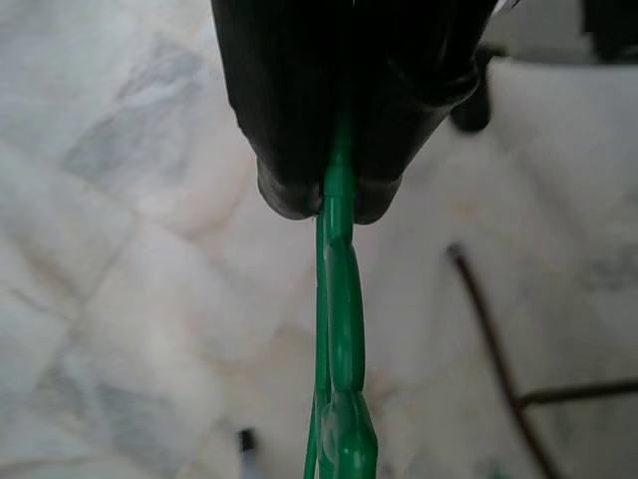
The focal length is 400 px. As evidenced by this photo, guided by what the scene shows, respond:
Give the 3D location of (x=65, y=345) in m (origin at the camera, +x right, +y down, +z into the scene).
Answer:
(-0.386, 0.148, 0.595)

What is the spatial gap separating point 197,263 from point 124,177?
16.5 centimetres

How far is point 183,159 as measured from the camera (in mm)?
578

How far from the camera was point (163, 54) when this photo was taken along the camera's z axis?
1.840ft

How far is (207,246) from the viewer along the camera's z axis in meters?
0.59

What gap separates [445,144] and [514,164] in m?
0.12

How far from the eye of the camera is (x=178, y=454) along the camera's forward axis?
62.0cm

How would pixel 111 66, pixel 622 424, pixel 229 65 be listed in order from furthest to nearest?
pixel 622 424 → pixel 111 66 → pixel 229 65

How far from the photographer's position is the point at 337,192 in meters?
0.07

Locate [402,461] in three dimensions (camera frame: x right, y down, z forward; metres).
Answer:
(0.134, 0.347, 0.640)

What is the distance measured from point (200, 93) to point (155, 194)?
6.33 inches

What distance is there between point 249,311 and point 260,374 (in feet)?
0.33

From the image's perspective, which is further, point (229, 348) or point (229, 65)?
point (229, 348)

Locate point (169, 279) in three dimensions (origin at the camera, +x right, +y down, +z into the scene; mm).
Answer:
(-225, 48, 595)

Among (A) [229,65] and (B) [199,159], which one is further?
(B) [199,159]

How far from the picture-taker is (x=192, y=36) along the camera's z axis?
561 millimetres

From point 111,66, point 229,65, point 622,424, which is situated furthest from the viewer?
point 622,424

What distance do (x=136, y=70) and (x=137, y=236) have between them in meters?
0.24

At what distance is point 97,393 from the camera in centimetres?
60.4

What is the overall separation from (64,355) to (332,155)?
2.235 feet

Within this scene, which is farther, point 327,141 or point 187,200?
point 187,200

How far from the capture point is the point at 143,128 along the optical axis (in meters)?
0.57

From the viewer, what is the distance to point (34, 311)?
0.59m
